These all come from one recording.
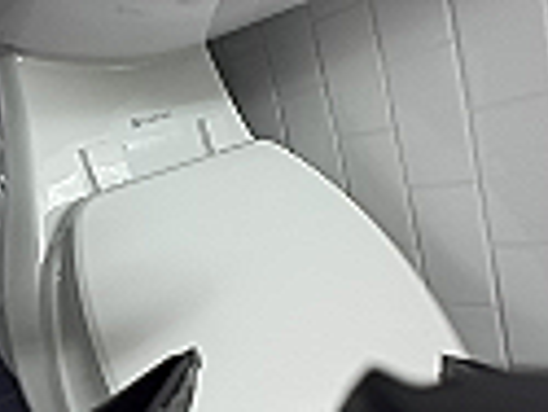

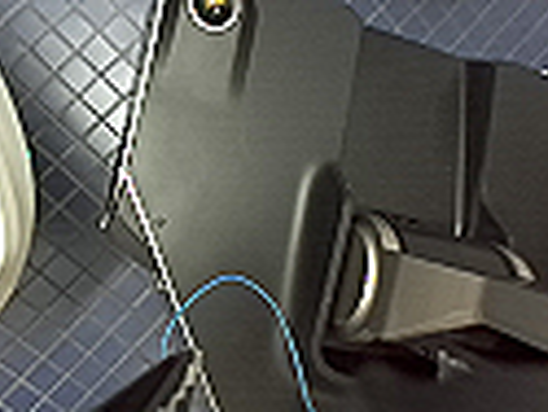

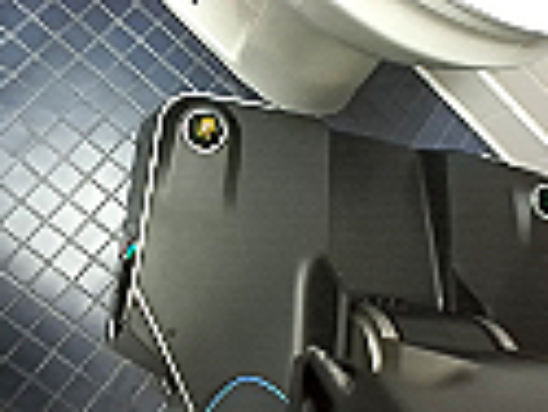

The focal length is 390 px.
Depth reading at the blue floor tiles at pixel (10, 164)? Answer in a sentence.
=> It's about 0.632 metres away.
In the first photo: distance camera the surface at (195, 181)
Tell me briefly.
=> Approximately 0.368 metres.
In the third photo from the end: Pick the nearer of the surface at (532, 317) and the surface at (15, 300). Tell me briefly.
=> The surface at (15, 300), I think.
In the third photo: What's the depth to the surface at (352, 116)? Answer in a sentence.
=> The surface at (352, 116) sits about 0.888 metres away.
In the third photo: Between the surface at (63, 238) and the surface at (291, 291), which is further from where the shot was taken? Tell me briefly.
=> the surface at (63, 238)
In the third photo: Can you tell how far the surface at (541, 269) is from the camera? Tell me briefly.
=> Estimated at 0.622 metres.
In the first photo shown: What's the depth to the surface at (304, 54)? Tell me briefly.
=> Depth: 0.511 metres.
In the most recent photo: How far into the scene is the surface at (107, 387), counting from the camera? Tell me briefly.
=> 0.643 metres from the camera.
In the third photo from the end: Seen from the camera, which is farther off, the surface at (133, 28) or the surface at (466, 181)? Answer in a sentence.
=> The surface at (466, 181) is farther.
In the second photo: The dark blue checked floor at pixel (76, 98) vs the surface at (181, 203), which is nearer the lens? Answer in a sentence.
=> The closer one is the surface at (181, 203).
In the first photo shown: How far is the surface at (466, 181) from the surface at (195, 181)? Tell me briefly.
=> Approximately 0.308 metres.
